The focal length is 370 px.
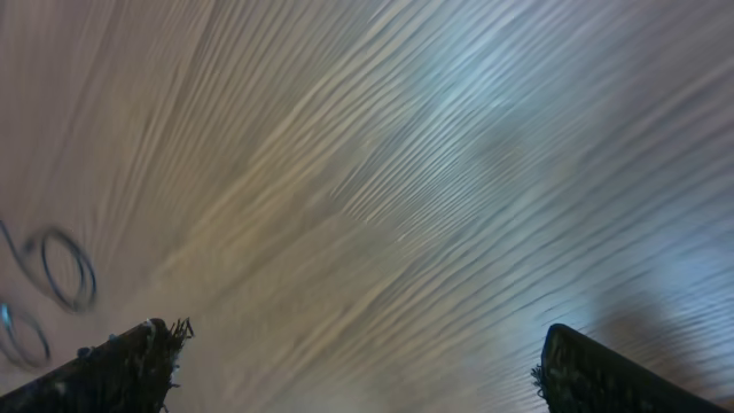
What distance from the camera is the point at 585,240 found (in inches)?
9.83

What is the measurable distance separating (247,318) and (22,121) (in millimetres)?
421

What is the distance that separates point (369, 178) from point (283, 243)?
11.7 centimetres

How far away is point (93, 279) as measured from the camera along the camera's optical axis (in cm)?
53.3

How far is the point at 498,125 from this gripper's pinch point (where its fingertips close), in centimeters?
20.4

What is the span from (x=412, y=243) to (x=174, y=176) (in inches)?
10.67

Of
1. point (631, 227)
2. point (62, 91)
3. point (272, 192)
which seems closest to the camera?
point (631, 227)

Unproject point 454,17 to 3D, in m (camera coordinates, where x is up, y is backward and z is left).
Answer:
(0.125, -0.247, -0.061)

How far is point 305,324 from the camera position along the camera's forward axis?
0.378 meters

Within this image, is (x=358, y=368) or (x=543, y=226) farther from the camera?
(x=358, y=368)

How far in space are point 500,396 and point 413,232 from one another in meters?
0.156

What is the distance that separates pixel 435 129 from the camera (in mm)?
272

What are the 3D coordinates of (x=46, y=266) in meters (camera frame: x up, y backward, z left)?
(-0.098, -0.582, 0.502)

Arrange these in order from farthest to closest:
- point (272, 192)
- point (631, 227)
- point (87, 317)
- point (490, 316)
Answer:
1. point (87, 317)
2. point (272, 192)
3. point (490, 316)
4. point (631, 227)

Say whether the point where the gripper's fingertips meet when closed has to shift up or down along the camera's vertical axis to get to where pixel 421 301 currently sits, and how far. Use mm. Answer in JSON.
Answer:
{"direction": "down", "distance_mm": 47}

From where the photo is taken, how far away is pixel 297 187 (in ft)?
1.107

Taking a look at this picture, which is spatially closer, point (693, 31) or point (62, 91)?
point (693, 31)

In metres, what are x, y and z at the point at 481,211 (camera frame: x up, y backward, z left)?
(-0.005, -0.274, -0.087)

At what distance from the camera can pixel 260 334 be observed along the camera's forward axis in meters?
0.411

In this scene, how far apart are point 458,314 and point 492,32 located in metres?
0.212

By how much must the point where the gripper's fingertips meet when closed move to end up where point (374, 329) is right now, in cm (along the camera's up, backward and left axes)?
(-8.0, -24.9, -1.0)

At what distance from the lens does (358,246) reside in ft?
1.071

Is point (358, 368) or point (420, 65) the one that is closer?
point (420, 65)

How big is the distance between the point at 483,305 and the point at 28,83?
603 millimetres

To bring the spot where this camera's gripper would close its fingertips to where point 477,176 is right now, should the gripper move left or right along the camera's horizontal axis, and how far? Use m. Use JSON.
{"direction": "right", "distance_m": 0.082}

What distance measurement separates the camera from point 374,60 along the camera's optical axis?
27.7 centimetres

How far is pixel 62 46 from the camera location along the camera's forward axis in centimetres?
42.5
